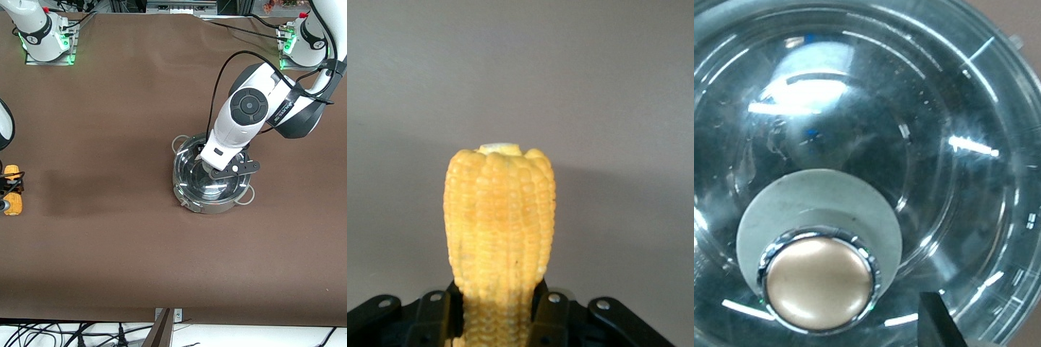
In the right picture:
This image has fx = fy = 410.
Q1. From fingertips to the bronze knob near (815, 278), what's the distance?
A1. 0.8 in in a straight line.

